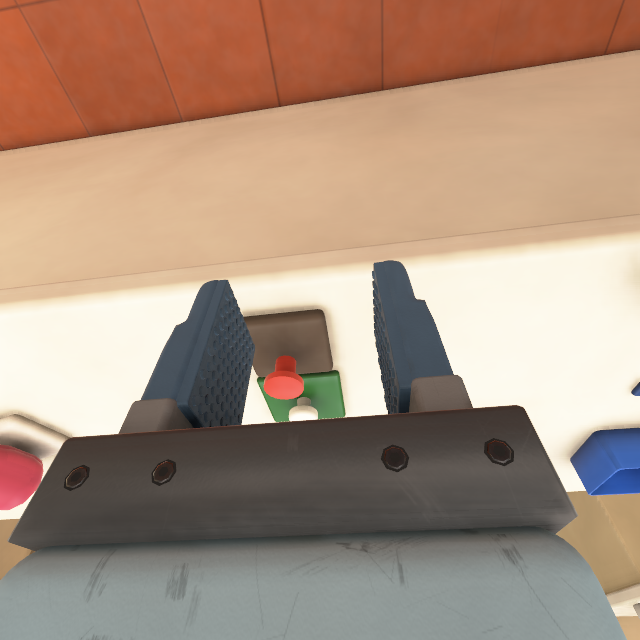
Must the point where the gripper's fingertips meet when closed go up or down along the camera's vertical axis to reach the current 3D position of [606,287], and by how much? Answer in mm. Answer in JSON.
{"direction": "up", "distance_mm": 25}

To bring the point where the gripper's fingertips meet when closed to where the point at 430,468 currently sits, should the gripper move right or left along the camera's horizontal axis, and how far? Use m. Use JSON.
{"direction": "right", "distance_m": 0.024}

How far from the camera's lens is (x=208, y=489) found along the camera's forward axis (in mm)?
60

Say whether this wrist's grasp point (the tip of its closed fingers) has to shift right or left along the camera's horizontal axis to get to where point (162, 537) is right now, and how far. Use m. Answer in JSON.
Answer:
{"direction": "left", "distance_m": 0.022}

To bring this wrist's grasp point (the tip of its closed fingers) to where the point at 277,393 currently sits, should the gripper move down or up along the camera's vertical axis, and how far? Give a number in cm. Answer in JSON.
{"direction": "down", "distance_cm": 7.1}

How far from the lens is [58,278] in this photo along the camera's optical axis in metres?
0.438

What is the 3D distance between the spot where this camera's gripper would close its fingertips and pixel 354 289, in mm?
172

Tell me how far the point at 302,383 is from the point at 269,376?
30 millimetres

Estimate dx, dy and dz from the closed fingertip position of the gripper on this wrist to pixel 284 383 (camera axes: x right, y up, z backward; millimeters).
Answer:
(-26, -60, -162)

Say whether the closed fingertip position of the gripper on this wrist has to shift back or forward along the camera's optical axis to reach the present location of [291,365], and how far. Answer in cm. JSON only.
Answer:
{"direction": "forward", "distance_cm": 18.0}

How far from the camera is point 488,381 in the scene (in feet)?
1.292

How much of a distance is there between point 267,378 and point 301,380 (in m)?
0.030

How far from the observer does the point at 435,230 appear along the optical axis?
400 millimetres

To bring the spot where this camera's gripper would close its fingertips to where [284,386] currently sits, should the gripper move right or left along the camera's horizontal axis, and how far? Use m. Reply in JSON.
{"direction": "left", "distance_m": 0.027}

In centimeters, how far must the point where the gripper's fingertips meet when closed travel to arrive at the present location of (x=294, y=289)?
16.9

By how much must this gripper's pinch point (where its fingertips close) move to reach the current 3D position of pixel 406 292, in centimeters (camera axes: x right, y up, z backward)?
(3.1, 0.4, 3.0)

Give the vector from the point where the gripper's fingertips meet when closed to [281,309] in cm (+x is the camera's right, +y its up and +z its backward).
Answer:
(-3.1, 0.6, -18.3)

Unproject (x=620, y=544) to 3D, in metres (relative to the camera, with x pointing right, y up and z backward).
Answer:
(1.071, -0.800, -1.197)

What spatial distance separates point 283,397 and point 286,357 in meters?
0.037

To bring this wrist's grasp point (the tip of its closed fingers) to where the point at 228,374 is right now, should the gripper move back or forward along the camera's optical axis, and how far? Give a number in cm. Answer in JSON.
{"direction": "back", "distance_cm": 1.9}
